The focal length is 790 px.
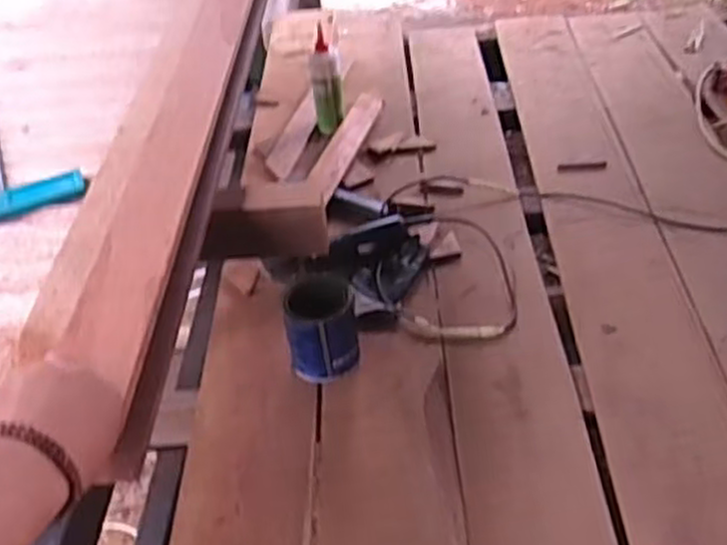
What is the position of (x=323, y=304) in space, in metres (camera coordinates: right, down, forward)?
(-0.056, 0.046, 1.130)

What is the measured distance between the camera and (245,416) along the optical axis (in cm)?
115.5

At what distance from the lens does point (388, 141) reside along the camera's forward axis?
1636 millimetres

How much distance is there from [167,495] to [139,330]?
25.41 inches

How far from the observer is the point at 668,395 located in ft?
3.637

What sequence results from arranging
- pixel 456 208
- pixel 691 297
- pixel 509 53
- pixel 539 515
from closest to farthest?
pixel 539 515, pixel 691 297, pixel 456 208, pixel 509 53

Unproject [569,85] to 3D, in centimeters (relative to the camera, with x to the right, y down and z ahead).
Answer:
(45.6, -41.3, 173.8)

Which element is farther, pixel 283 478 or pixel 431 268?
pixel 431 268

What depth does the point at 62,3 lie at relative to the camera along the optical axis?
1140 mm

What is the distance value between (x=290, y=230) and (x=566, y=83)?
113.4 centimetres

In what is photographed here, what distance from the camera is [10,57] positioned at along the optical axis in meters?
1.033

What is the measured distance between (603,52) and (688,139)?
0.381 m

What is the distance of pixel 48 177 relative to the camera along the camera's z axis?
786 millimetres

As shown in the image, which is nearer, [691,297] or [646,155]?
[691,297]

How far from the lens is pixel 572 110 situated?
1.661m

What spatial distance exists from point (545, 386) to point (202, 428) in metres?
0.502

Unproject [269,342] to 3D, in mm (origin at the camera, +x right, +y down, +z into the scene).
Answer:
(-149, 112, 1263)

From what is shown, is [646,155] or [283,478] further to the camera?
[646,155]

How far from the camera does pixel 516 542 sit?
3.153ft

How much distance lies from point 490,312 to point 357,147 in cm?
53.4

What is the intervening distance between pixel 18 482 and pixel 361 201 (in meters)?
1.119

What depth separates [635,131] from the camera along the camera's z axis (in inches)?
62.26

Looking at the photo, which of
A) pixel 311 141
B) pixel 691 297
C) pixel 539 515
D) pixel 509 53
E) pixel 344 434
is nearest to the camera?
pixel 539 515
